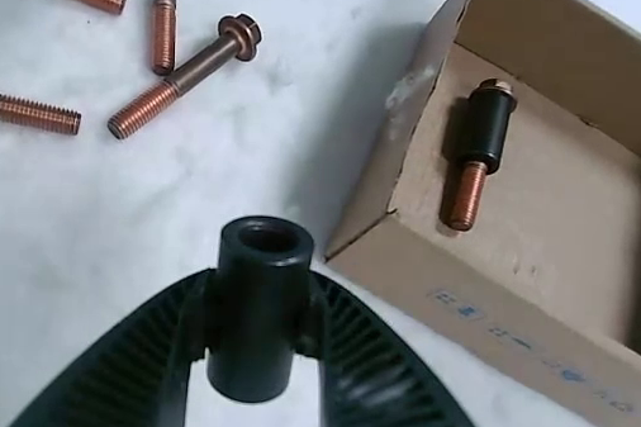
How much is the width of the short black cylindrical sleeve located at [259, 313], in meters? approx. 0.019 m
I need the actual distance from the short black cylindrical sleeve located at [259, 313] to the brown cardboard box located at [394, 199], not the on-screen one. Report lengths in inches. approx. 3.0 in
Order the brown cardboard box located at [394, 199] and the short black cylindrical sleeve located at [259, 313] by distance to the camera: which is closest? the short black cylindrical sleeve
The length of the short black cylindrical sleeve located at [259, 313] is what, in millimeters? approx. 41 mm
